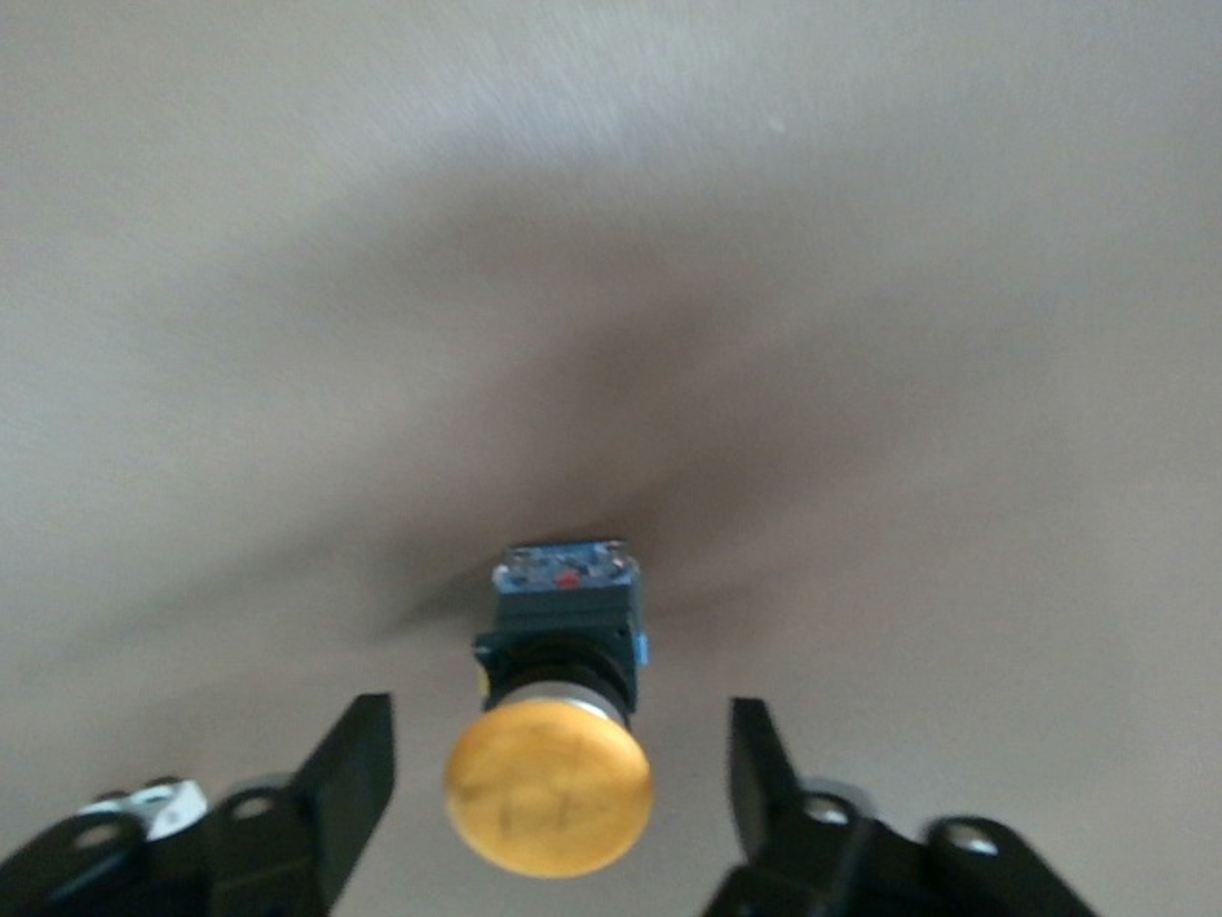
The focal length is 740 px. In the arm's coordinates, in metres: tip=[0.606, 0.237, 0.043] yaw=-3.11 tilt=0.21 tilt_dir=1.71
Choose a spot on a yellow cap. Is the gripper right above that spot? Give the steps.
Yellow cap: at (548, 776)
Spot straight below the gripper: (567, 730)
Gap right in the image ≈ -0.001 m
Gap up in the image ≈ 0.017 m, after correcting for the viewing angle (in raw pixels, the point is below the landing spot)
Image right, in the arm's axes = (cos(yaw), sin(yaw)) = (cos(-3.11), sin(-3.11)) = (-1.000, -0.032)
Image up, in the arm's axes = (-sin(yaw), cos(yaw)) = (0.032, -1.000)
Move = gap right · image right + gap up · image up = -0.001 · (-1.000, -0.032) + 0.017 · (0.032, -1.000) = (0.002, -0.017) m
New position = tip + move = (0.606, 0.237) + (0.002, -0.017) = (0.608, 0.220) m
Length of the move = √(0.002² + (-0.017)²) = 0.017 m
Lined up (within 0.02 m)? 0.017 < 0.02, so yes
